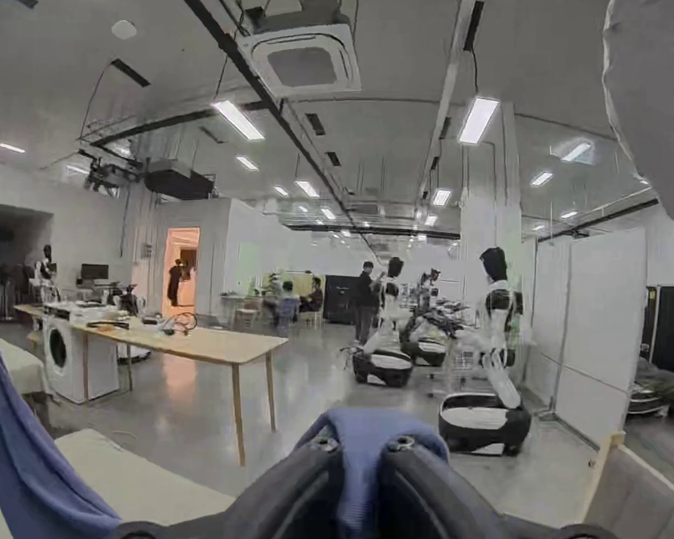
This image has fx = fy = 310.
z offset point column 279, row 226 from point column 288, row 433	6.60m
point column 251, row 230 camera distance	7.88m
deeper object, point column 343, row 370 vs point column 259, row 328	point column 259, row 328
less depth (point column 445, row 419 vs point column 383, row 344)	point column 445, row 419
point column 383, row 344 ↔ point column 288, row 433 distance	1.88m
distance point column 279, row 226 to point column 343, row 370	5.69m
